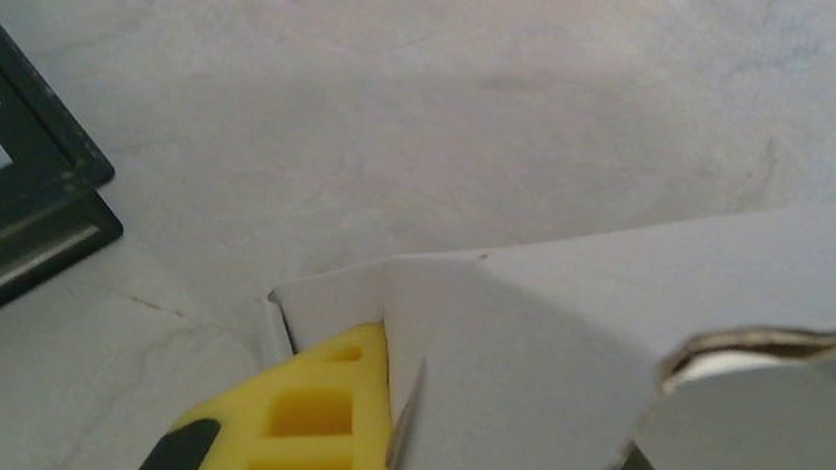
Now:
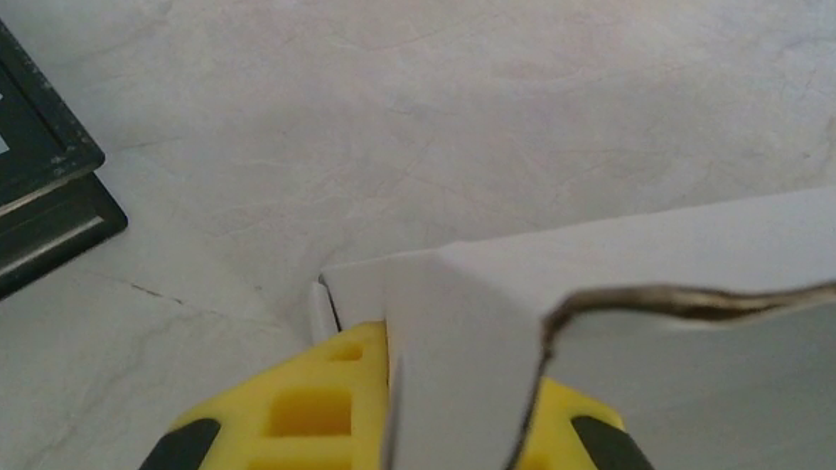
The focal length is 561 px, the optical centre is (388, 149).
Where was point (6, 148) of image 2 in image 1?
[9, 160]
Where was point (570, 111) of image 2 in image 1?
[548, 125]
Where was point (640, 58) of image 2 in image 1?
[610, 75]
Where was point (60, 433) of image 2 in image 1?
[63, 453]
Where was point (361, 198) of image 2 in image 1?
[356, 208]
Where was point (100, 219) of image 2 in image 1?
[95, 228]
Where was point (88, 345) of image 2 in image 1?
[88, 360]
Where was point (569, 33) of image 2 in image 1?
[546, 46]
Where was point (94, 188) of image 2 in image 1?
[88, 194]
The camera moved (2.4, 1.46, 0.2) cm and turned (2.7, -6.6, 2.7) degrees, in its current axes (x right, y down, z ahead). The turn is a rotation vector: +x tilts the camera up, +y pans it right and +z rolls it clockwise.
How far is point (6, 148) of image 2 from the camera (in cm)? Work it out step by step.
In image 1: (9, 160)
Lens distortion: small
With the camera's turn undone = (9, 160) rotated by (-2.7, 6.6, -2.7) degrees = (97, 200)
Shift in x = 97 - 6 = 91 px
Pixels from centre = 97 - 388 = -291 px
Depth = (focal length * move right - pixels from centre * move ahead) / shift = (561 * 2.4 - (-291) * 0.2) / 91 = (1346.4 - (-58.2)) / 91 = 1404.6 / 91 = 15.4 cm
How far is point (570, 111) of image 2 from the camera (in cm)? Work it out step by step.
In image 1: (548, 125)
Lens distortion: small
With the camera's turn undone = (548, 125) rotated by (-2.7, 6.6, -2.7) degrees = (620, 142)
Shift in x = 620 - 570 = 50 px
Pixels from centre = 620 - 388 = 232 px
Depth = (focal length * move right - pixels from centre * move ahead) / shift = (561 * 2.4 - 232 * 0.2) / 50 = (1346.4 - 46.4) / 50 = 1300 / 50 = 26.0 cm
